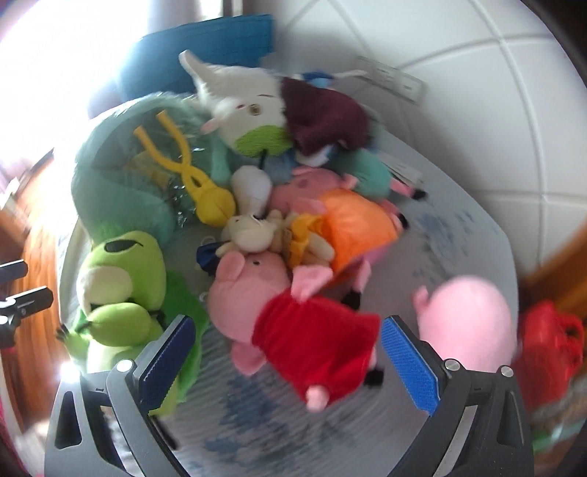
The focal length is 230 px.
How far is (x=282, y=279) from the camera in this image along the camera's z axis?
0.787 feet

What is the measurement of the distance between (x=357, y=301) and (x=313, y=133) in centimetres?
22.2

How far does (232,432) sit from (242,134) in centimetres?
38.9

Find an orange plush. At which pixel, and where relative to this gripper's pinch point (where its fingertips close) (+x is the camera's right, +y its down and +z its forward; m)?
[356, 227], offset (0.077, -0.064, 0.127)

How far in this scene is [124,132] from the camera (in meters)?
0.217

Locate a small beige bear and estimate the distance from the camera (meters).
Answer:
[253,231], 0.240 meters

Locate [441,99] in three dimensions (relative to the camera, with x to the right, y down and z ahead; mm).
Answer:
(431, -426, 420)

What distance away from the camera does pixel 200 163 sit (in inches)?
11.18

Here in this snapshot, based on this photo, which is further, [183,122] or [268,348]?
[183,122]

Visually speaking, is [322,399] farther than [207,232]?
No

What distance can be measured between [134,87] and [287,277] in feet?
2.208

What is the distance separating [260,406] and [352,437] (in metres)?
0.120

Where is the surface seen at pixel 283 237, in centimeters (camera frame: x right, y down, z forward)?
(-0.7, -1.7, 27.7)

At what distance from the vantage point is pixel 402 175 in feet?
1.087

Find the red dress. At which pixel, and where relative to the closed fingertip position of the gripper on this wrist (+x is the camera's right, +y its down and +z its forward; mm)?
(293, 323), offset (3, 28, 66)

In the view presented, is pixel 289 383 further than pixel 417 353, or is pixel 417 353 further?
pixel 289 383

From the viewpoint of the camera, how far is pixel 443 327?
19.7 cm

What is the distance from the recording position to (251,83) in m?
0.289

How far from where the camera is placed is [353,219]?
0.261m

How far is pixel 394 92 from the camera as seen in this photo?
1.717ft
